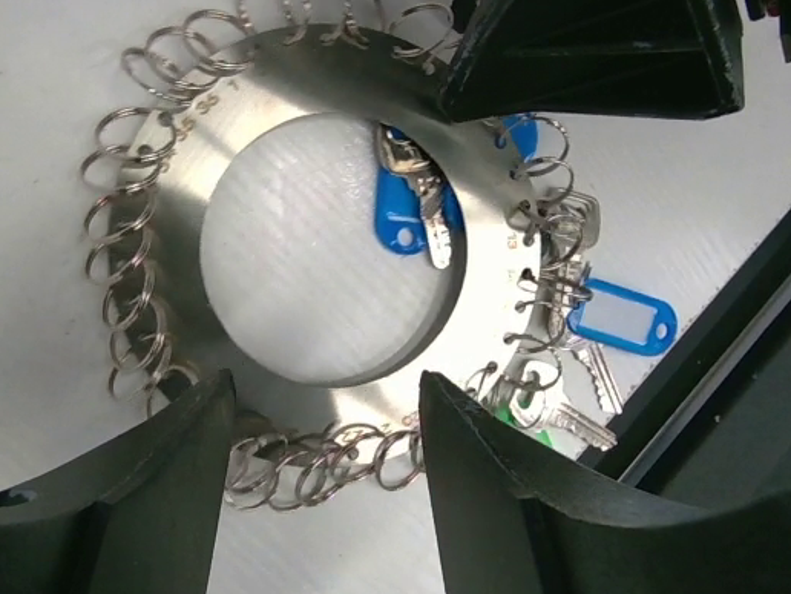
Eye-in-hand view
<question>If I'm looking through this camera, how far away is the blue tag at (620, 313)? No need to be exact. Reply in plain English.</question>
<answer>The blue tag at (620, 313) has a depth from the camera of 224 mm.</answer>
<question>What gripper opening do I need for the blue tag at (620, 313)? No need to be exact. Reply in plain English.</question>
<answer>For the blue tag at (620, 313), the width is 23 mm.</answer>
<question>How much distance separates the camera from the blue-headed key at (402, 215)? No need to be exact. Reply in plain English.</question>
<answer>In this image, the depth of the blue-headed key at (402, 215) is roughly 197 mm.</answer>
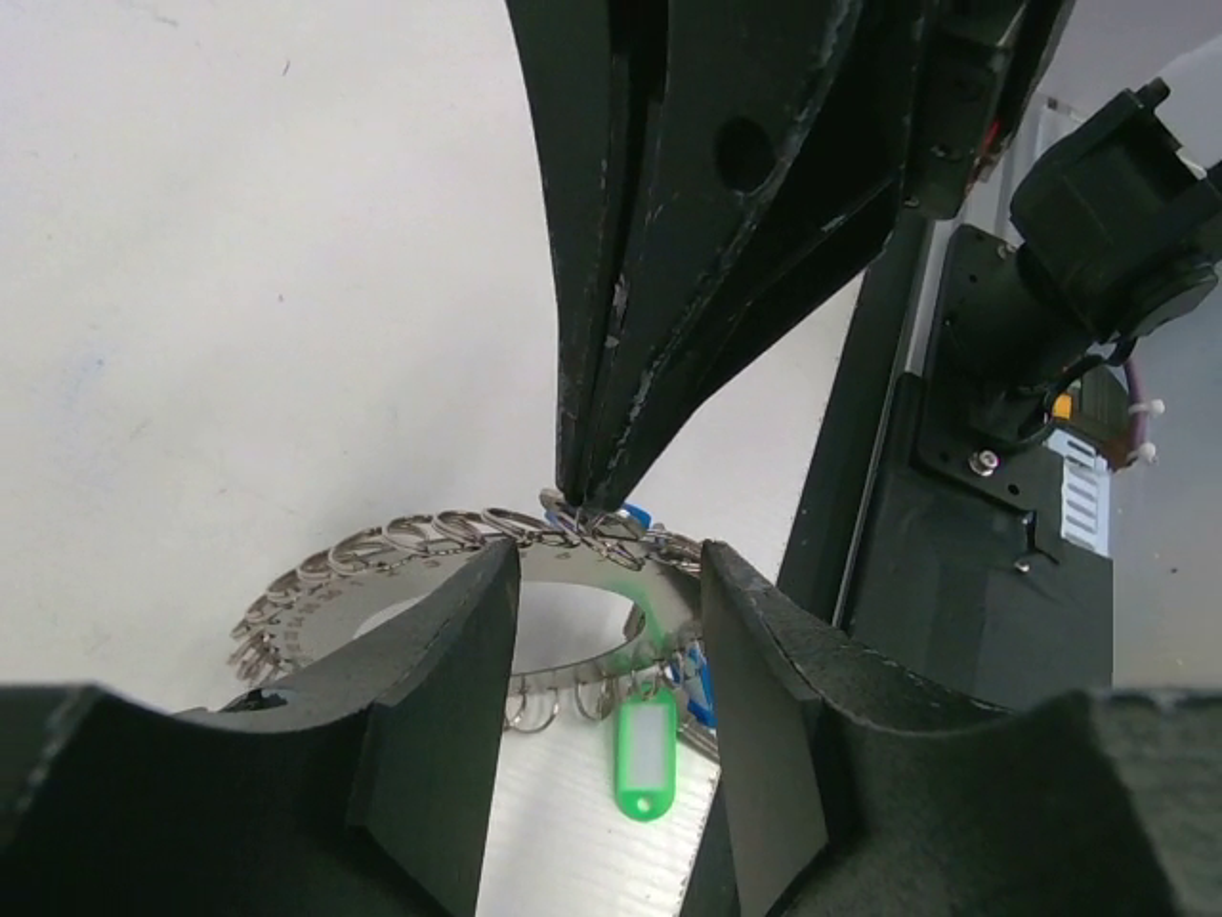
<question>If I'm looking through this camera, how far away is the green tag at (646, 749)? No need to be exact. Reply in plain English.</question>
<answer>The green tag at (646, 749) has a depth from the camera of 282 mm.</answer>
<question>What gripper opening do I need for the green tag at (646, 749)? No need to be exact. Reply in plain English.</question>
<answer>For the green tag at (646, 749), the width is 24 mm.</answer>
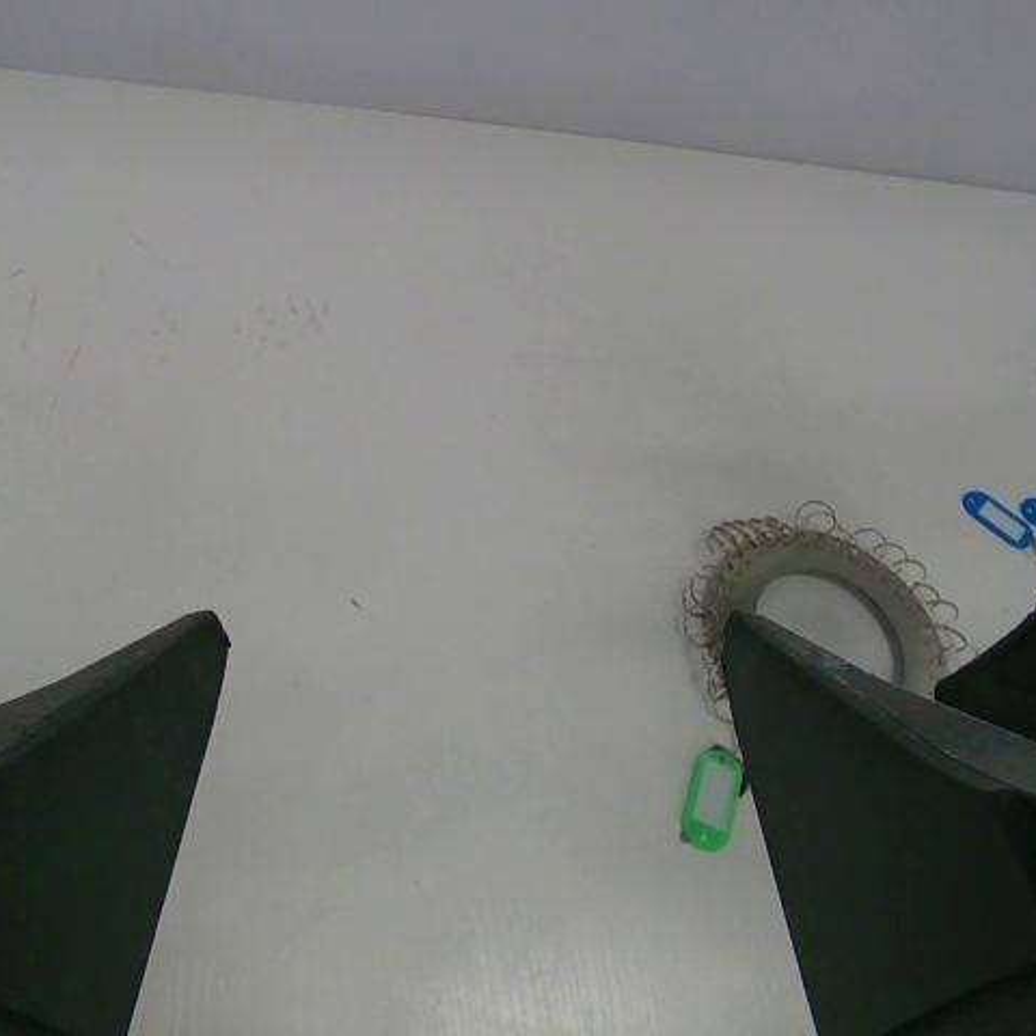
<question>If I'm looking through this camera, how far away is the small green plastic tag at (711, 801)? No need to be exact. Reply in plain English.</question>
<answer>The small green plastic tag at (711, 801) has a depth from the camera of 391 mm.</answer>
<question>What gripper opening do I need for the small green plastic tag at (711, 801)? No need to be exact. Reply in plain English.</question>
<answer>For the small green plastic tag at (711, 801), the width is 25 mm.</answer>
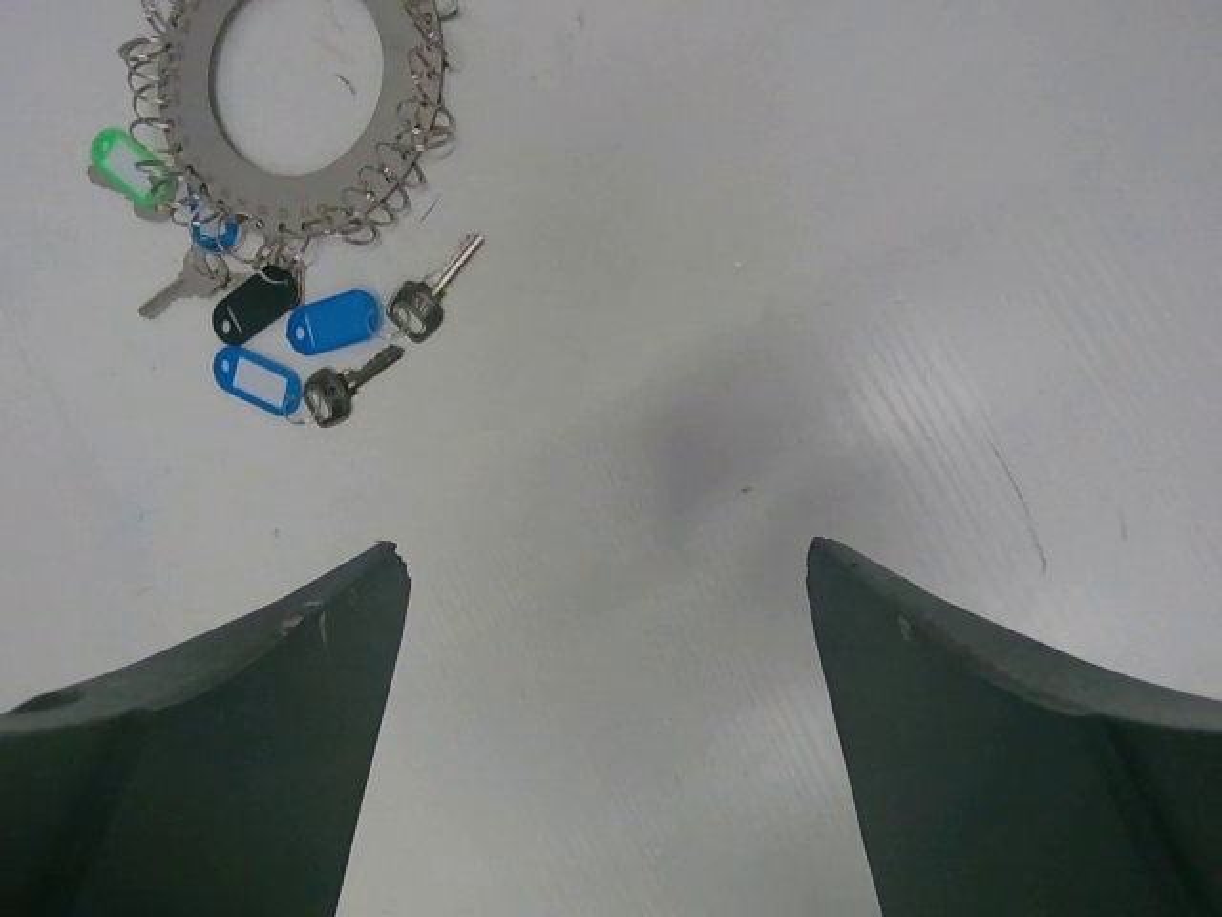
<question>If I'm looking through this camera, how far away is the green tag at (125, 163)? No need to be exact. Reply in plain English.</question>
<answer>The green tag at (125, 163) has a depth from the camera of 345 mm.</answer>
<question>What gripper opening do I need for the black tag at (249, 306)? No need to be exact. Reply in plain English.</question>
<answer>For the black tag at (249, 306), the width is 23 mm.</answer>
